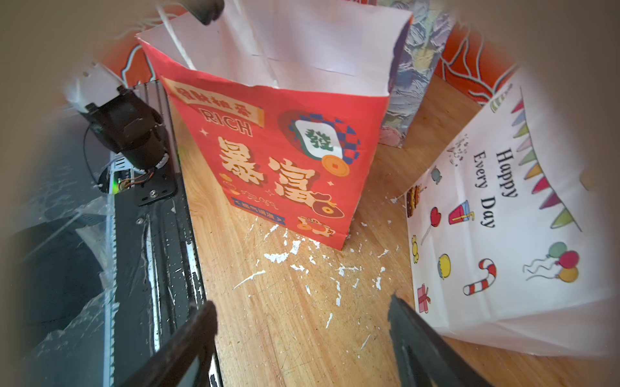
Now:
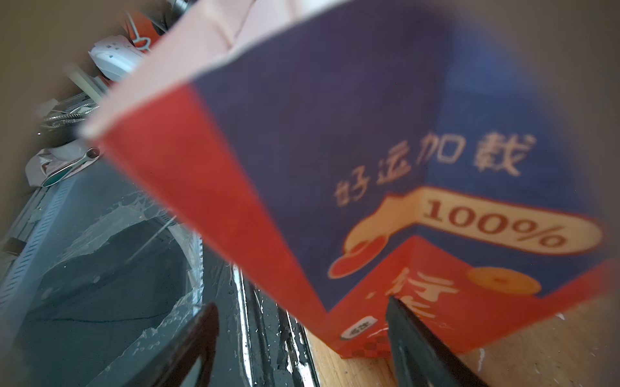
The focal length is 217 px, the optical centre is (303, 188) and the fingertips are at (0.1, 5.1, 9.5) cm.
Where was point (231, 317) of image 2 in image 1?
[144, 311]
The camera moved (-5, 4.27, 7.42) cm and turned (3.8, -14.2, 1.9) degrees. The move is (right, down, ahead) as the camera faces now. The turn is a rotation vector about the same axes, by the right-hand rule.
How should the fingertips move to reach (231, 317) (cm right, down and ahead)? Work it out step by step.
Match in image 1: (144, 311)
Lens distortion: small
Corrected for the turn = (144, 311) rotated by (-3.8, 14.2, -1.9) degrees = (215, 317)
Shift in x = 215 − 231 = -16 px
Pixels from centre = 215 − 303 = -88 px
Depth = (focal length × move right − pixels from centre × move ahead) ÷ shift = (217 × (-5) − (-88) × 7.42) ÷ (-16) = (-1085 − (-652.96)) ÷ (-16) = -432.04 ÷ (-16) = 27.0 cm
Right of the camera ≈ -9.0 cm
Down from the camera ≈ 15.0 cm
From the fingertips = (right, down, depth) − fingertips = (-9.0, 15.0, 27.0) − (0.1, 5.1, 9.5) = (-9.1, 9.9, 17.5) cm
Between the fingers? no
